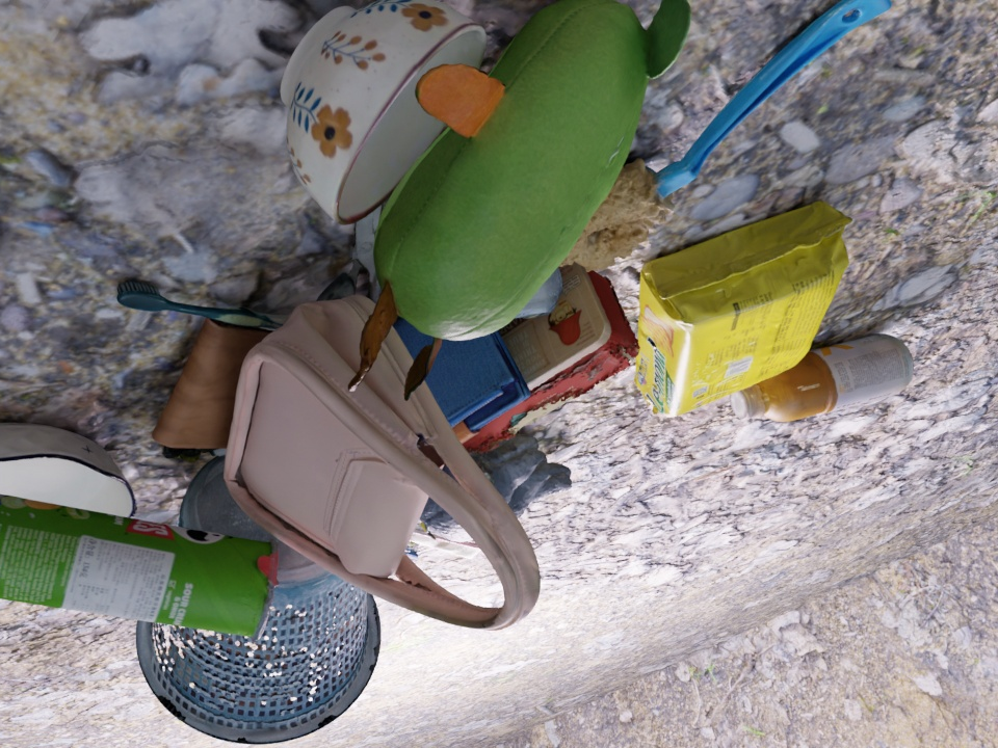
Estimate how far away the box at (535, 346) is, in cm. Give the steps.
Edge pixels: (454, 428), (629, 323)
Physical size ≈ 15.8 cm
Size in the image = √((629 − 454)² + (428 − 323)²) = 204 px
Focal length ≈ 950 px
Distance from the camera = focal length × physical size / size in the image = 950 × 15.8 / 204 = 73.6 cm
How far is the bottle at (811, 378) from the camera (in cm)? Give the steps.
Edge pixels: (731, 404), (912, 358)
Physical size ≈ 19.5 cm
Size in the image = √((912 − 731)² + (404 − 358)²) = 187 px
Distance from the camera = focal length × physical size / size in the image = 950 × 19.5 / 187 = 99.1 cm
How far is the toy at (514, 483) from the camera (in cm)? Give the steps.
Edge pixels: (423, 524), (558, 463)
Physical size ≈ 14.2 cm
Size in the image = √((558 − 423)² + (524 − 463)²) = 148 px
Distance from the camera = focal length × physical size / size in the image = 950 × 14.2 / 148 = 91.1 cm
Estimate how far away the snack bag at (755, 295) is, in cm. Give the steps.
Edge pixels: (638, 342), (847, 263)
Physical size ≈ 19.3 cm
Size in the image = √((847 − 638)² + (342 − 263)²) = 223 px
Distance from the camera = focal length × physical size / size in the image = 950 × 19.3 / 223 = 82.2 cm
